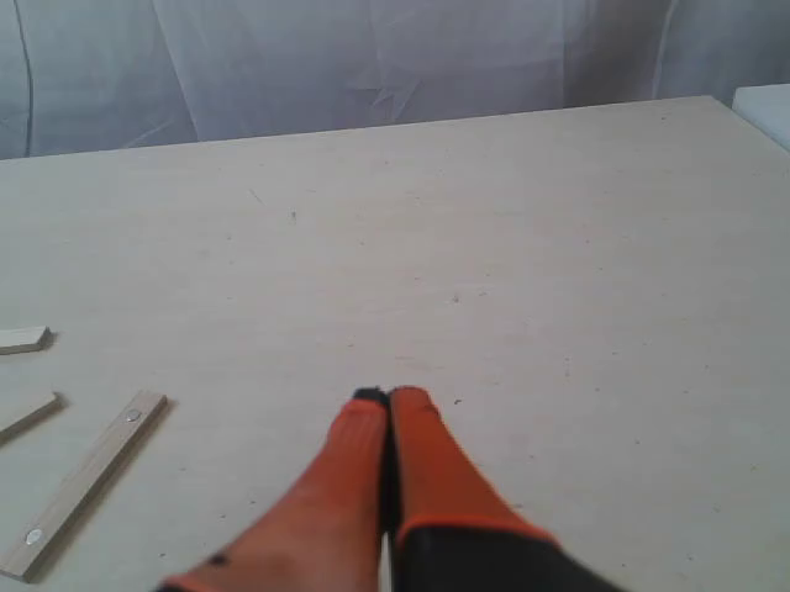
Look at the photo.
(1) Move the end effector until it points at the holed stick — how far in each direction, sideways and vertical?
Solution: 15.9cm left, then 14.5cm down.
